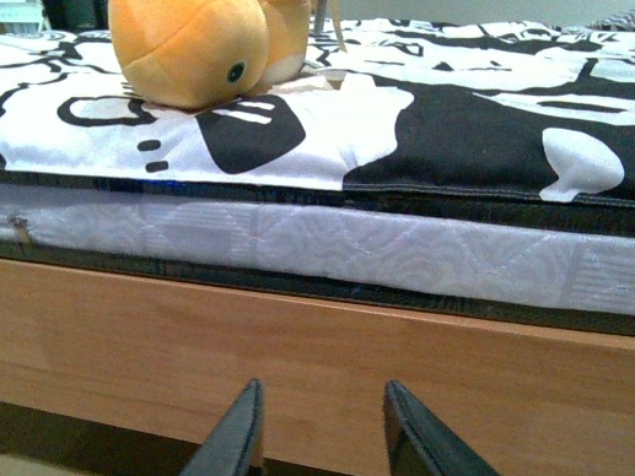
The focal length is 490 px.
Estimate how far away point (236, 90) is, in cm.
35.5
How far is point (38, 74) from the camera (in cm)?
45.6
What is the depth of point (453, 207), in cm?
28.6
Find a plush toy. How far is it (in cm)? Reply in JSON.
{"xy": [195, 49], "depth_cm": 32.2}
